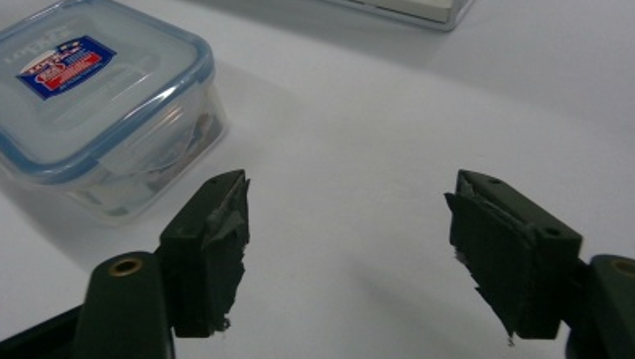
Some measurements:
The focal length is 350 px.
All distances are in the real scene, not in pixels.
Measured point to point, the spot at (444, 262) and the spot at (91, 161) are 5.7 inches apart.
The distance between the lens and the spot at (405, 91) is 8.0 inches.
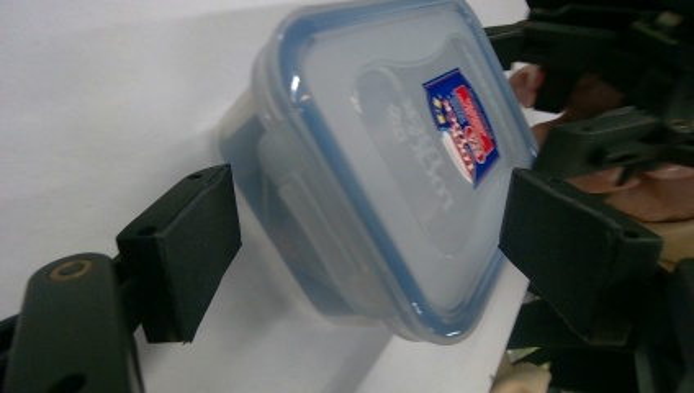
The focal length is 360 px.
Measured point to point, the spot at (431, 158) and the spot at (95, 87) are 3.6 inches apart.
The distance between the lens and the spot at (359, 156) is 3.2 inches.
